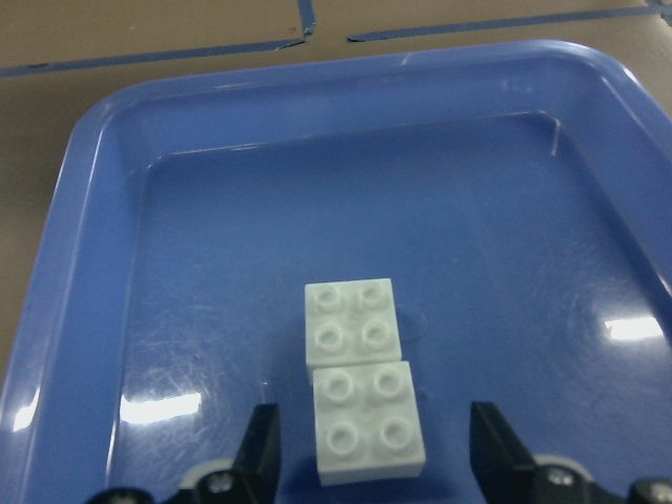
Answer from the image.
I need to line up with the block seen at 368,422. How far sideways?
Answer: 0.3 centimetres left.
